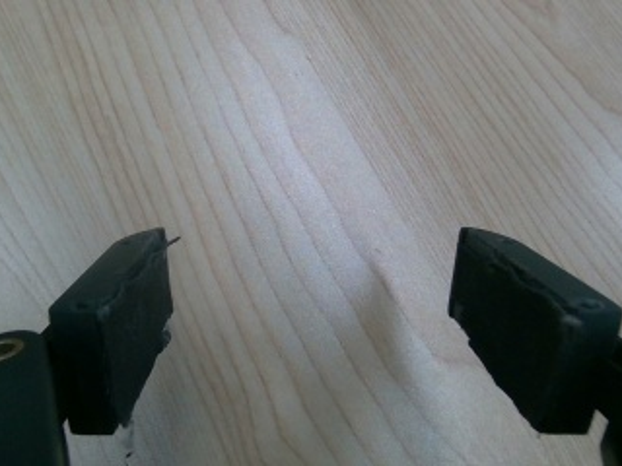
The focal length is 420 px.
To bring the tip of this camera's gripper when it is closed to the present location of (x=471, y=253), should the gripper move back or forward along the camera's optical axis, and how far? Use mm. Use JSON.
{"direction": "back", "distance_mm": 19}

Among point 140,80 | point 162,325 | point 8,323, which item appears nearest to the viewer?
point 162,325

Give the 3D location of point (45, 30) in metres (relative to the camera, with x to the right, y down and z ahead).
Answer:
(-0.099, -0.076, 0.149)

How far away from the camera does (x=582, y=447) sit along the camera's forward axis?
12.2 centimetres

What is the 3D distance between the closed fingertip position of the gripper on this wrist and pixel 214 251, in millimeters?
41

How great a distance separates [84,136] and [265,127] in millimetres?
64

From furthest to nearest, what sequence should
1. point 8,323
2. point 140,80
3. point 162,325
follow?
1. point 140,80
2. point 8,323
3. point 162,325

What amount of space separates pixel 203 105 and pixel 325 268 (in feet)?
0.238

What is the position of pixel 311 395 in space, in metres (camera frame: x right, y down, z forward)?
(0.000, 0.051, 0.132)

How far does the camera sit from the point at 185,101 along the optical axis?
0.488 ft

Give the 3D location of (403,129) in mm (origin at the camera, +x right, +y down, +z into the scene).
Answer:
(33, -37, 155)

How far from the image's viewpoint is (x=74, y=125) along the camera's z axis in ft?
0.468

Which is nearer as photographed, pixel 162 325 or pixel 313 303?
pixel 162 325

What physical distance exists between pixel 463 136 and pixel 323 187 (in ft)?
0.179

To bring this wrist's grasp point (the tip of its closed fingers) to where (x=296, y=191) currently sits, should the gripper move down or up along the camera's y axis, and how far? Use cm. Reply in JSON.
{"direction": "up", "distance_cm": 2.1}

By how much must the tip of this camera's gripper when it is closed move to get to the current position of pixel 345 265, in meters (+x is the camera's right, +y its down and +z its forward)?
(0.011, 0.004, 0.029)

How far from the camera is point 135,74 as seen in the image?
149 millimetres

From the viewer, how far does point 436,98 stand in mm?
159

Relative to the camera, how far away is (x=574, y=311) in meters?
0.068

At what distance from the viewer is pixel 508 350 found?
3.23 inches

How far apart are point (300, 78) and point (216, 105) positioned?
32mm

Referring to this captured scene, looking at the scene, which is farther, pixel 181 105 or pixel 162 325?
pixel 181 105

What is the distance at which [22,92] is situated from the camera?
14.3 centimetres

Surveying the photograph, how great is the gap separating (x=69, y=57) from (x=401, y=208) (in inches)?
5.21

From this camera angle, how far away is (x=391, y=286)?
0.142 meters

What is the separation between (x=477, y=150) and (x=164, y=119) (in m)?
0.112

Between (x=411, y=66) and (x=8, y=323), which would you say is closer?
(x=8, y=323)
